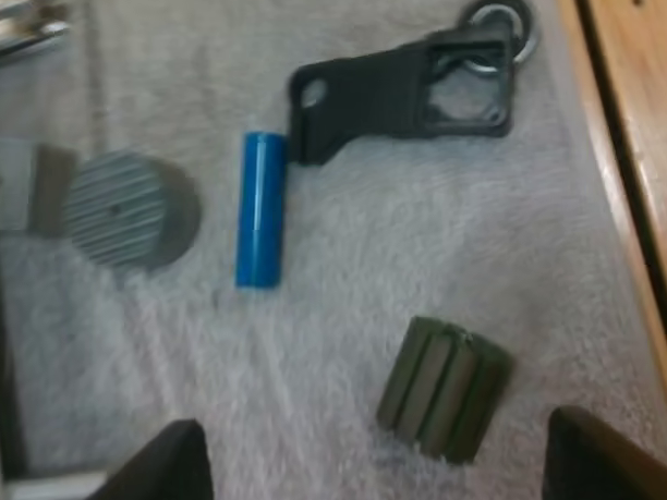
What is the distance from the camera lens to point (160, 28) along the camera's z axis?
312 mm

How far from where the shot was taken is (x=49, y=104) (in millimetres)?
332

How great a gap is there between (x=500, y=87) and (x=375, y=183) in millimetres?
62

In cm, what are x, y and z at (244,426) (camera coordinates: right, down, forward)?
(-3.9, 7.8, 29.5)

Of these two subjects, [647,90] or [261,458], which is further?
[261,458]

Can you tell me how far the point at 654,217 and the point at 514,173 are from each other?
0.052 metres

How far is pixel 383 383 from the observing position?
0.900 ft

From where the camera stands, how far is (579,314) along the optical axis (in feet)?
0.820

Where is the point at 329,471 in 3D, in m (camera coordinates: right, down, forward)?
(-0.002, 0.094, 0.282)

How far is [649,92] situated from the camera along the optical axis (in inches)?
9.58

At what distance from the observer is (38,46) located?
32.8cm

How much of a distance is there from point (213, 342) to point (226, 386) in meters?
0.020

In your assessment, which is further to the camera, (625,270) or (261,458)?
(261,458)

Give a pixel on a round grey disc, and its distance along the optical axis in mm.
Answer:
(130, 209), 283 mm

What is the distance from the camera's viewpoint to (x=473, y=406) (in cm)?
23.1

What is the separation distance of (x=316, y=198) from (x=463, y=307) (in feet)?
0.255

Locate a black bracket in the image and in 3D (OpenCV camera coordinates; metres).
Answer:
(399,89), at (0.026, -0.063, 0.261)

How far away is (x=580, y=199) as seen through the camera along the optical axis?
0.822 feet

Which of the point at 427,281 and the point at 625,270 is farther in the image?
the point at 427,281
